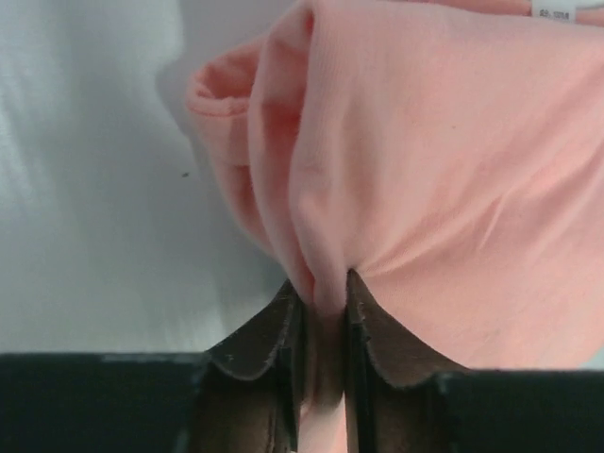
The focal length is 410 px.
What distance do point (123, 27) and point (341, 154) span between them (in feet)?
0.213

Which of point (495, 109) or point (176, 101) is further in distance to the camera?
point (495, 109)

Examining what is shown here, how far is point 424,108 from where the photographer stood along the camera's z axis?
13.8 centimetres

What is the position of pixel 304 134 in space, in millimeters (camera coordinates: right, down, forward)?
(1, -27, 118)

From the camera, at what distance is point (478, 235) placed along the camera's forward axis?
17.2 cm

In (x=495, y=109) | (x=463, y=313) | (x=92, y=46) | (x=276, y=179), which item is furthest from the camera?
(x=463, y=313)

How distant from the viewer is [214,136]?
0.368 feet

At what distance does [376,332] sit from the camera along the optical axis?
8.7 centimetres

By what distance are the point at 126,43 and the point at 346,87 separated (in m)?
0.058

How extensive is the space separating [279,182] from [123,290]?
56 millimetres

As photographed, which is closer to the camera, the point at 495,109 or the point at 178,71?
the point at 178,71

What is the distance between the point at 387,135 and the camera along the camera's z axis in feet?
0.438

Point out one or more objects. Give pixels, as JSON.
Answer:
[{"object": "white label", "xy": [555, 11]}]

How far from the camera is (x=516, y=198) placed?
0.177 meters

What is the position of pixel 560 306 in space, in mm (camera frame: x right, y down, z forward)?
(141, 43, 211)

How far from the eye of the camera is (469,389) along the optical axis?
0.101ft

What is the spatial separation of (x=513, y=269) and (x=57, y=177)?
7.15 inches

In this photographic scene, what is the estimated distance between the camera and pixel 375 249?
0.142 metres
